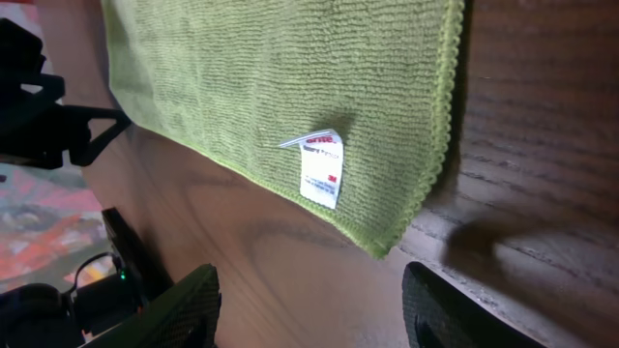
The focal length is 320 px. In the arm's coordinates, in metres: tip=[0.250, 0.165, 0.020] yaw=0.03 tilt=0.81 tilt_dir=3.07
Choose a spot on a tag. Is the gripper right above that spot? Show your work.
Tag: pixel (321, 145)
Where the gripper would land: (359, 252)
Offset right in the image ≈ -0.025 m
Offset up in the image ≈ 0.034 m
Image right, in the arm's axes = (cos(yaw), sin(yaw)) = (cos(0.03), sin(0.03)) = (1.000, 0.030)
Image up, in the arm's axes = (-sin(yaw), cos(yaw)) = (-0.030, 1.000)
Move = offset right * image right + offset up * image up = -0.025 * (1.000, 0.030) + 0.034 * (-0.030, 1.000) = (-0.026, 0.033) m
New position = tip + move = (0.250, 0.165) + (-0.026, 0.033) = (0.224, 0.198) m
Distance to move = sqrt((-0.026)^2 + 0.033^2) = 0.042 m
Lined up (within 0.02 m)? 0.042 >= 0.02, so no
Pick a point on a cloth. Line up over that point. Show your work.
Cloth: pixel (242, 73)
Where the gripper would land: (359, 252)
Offset right in the image ≈ -0.080 m
Offset up in the image ≈ 0.057 m
Image right, in the arm's axes = (cos(yaw), sin(yaw)) = (cos(0.03), sin(0.03)) = (1.000, 0.030)
Image up, in the arm's axes = (-sin(yaw), cos(yaw)) = (-0.030, 1.000)
Move = offset right * image right + offset up * image up = -0.080 * (1.000, 0.030) + 0.057 * (-0.030, 1.000) = (-0.082, 0.055) m
New position = tip + move = (0.250, 0.165) + (-0.082, 0.055) = (0.168, 0.220) m
Distance to move = sqrt((-0.082)^2 + 0.055^2) = 0.099 m
Lined up already (within 0.02 m)? 0.099 >= 0.02, so no
